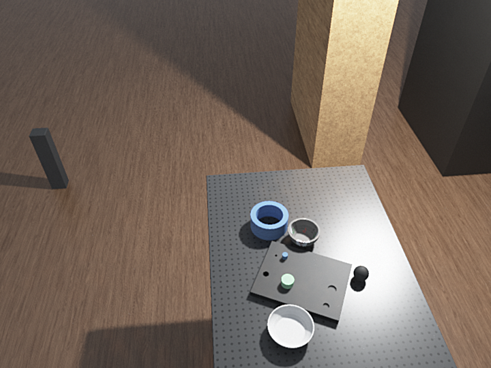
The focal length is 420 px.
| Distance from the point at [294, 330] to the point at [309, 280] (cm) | 14 cm |
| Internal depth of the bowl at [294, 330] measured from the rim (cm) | 2 cm |
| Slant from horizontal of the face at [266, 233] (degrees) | 90 degrees |
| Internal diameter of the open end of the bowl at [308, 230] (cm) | 8 cm |
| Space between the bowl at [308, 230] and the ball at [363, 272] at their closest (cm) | 12 cm |
